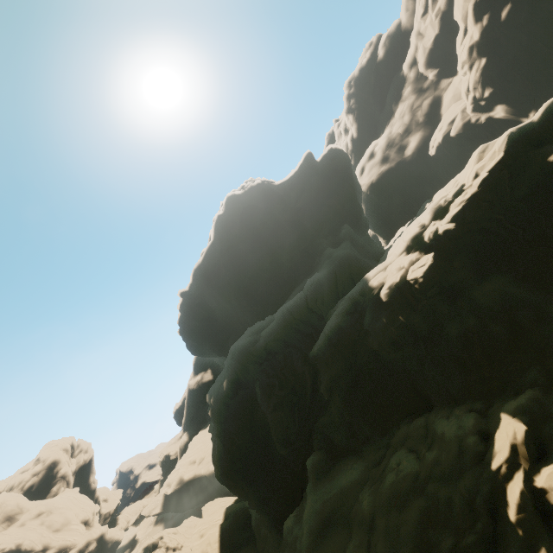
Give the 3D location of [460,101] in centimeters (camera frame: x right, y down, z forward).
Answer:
(4014, -3807, 6016)

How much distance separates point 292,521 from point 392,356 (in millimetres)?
15471

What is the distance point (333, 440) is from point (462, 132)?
6303cm

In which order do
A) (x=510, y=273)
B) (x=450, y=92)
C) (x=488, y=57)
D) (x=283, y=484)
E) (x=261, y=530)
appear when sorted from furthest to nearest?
1. (x=450, y=92)
2. (x=488, y=57)
3. (x=261, y=530)
4. (x=283, y=484)
5. (x=510, y=273)

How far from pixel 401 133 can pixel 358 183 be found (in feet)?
120

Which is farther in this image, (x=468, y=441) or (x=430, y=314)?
(x=430, y=314)

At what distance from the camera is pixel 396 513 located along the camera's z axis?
51.5 feet

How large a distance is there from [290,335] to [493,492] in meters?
19.2

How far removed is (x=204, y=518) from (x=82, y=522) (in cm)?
6578

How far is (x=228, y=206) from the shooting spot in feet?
157

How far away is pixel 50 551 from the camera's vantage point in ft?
222

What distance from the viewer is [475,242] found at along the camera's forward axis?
775 inches

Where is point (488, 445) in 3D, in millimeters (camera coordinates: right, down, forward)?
(10405, 8286, 13562)

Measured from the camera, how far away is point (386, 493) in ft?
54.6

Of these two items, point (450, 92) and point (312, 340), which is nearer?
point (312, 340)

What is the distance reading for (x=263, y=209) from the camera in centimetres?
4728

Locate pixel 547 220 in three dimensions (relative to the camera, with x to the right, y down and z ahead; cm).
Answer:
(1670, -344, 1705)

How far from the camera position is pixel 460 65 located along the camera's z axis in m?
52.9

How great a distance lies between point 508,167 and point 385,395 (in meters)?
17.9

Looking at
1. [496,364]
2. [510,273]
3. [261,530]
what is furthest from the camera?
[261,530]

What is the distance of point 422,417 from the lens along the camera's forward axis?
1848 centimetres

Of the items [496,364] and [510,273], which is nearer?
[496,364]

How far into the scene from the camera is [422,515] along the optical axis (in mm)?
14492
